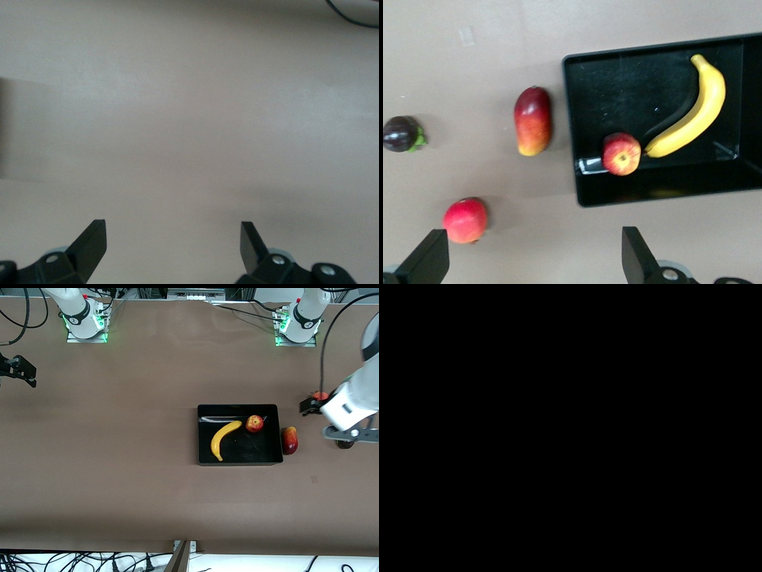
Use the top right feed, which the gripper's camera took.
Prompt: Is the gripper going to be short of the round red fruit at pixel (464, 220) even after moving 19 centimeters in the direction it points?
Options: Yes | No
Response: Yes

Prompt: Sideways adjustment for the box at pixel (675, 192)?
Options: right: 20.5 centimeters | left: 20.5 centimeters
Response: right: 20.5 centimeters

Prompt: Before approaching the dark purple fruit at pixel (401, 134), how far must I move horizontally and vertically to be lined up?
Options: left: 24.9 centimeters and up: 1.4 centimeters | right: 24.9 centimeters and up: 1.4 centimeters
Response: left: 24.9 centimeters and up: 1.4 centimeters

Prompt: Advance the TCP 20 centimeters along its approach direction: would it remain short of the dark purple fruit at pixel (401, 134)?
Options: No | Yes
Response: Yes

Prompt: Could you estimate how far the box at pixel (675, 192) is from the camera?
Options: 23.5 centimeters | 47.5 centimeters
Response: 47.5 centimeters

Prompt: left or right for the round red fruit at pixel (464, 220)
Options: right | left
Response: left

